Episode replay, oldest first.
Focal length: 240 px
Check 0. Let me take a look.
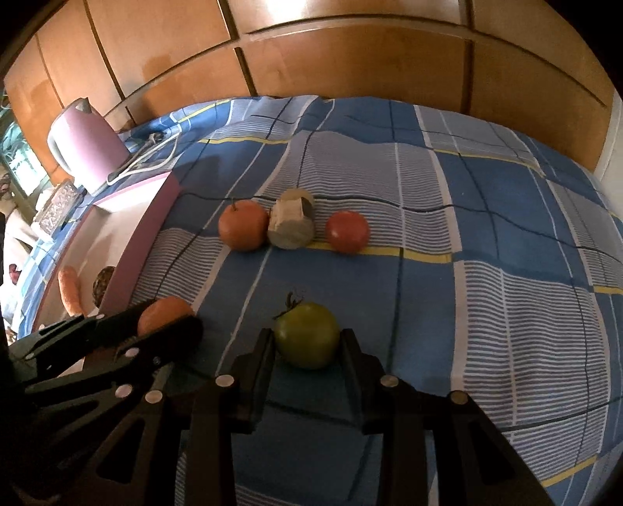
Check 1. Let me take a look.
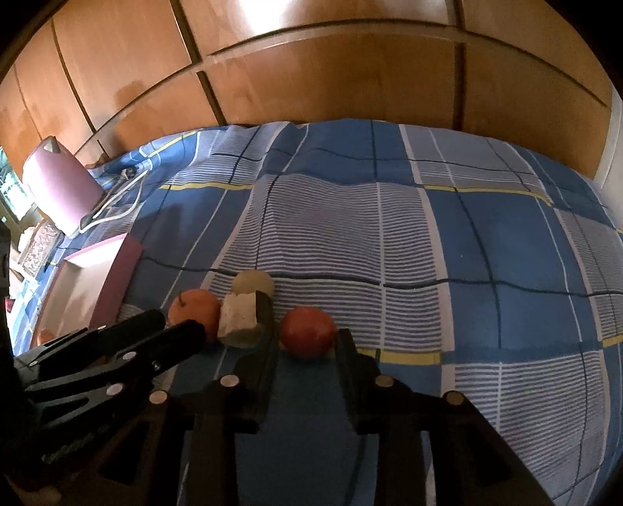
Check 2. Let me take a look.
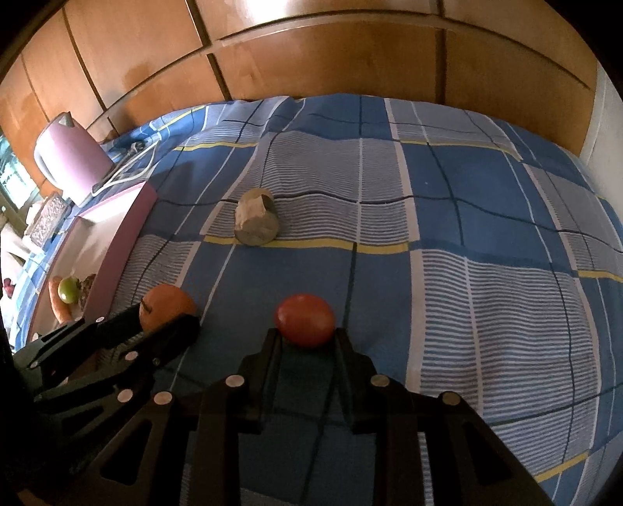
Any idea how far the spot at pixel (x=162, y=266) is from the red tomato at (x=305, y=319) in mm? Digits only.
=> 146
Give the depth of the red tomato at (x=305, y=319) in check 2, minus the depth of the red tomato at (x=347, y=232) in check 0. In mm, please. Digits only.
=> -35
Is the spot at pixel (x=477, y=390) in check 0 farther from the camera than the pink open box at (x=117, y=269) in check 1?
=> no
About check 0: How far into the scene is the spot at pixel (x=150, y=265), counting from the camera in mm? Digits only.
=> 188
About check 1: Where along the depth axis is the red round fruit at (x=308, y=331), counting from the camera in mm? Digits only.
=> 116
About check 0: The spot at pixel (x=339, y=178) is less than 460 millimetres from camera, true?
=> yes
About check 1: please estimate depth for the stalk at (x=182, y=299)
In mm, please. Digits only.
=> 134
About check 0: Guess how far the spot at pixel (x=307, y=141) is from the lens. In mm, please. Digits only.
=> 227
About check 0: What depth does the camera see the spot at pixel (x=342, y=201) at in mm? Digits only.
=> 185
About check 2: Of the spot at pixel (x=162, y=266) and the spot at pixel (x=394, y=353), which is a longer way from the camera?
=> spot at pixel (x=162, y=266)
